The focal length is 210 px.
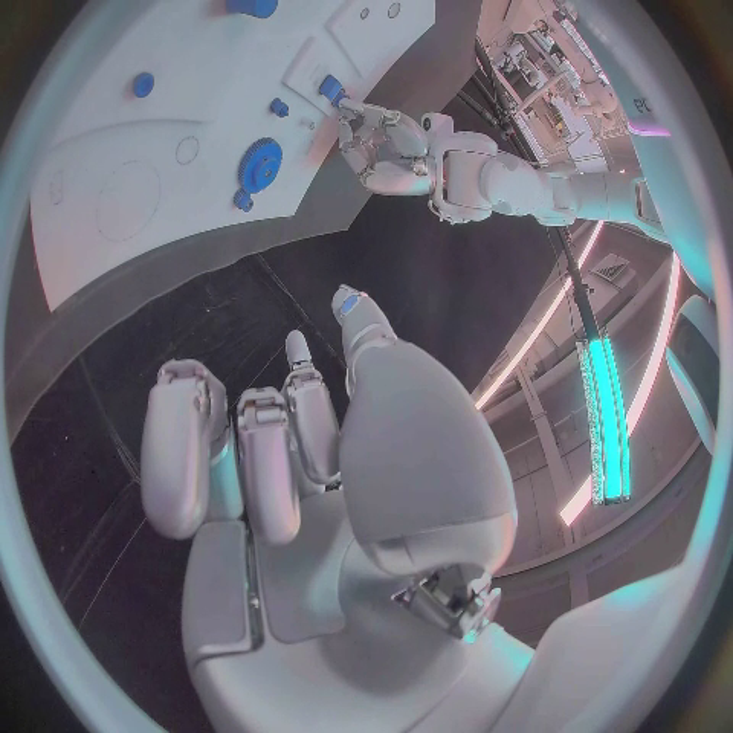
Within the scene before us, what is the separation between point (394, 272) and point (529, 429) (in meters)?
2.593

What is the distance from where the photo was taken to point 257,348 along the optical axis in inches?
32.38

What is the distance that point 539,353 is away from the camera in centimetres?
240.2

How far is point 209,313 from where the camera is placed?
2.309ft

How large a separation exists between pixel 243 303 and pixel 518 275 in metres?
1.572

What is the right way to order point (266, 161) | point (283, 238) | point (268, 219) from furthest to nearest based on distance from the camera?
point (283, 238)
point (268, 219)
point (266, 161)

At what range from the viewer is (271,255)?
37.24 inches

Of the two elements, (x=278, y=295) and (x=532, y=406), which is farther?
(x=532, y=406)

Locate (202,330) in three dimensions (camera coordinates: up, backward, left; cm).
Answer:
(11.1, -67.0, 62.0)

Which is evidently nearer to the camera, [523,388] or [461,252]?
[461,252]

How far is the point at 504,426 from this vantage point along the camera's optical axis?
2439 millimetres

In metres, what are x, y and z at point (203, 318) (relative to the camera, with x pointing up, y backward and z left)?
(0.153, -0.683, 0.626)

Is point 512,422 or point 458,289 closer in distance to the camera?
point 458,289

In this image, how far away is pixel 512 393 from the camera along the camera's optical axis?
2482 millimetres

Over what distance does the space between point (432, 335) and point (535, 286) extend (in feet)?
2.745

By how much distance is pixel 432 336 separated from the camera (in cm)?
116.1

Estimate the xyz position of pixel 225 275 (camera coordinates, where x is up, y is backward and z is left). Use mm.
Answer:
(328, -785, 608)

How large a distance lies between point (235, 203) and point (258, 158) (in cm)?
6.0

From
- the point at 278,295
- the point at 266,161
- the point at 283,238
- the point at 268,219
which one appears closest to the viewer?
the point at 266,161

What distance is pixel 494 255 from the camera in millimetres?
1001

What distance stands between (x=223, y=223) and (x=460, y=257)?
1.130 metres

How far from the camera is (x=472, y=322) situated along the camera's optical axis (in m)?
1.136

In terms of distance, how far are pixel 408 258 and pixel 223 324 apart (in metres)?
0.911
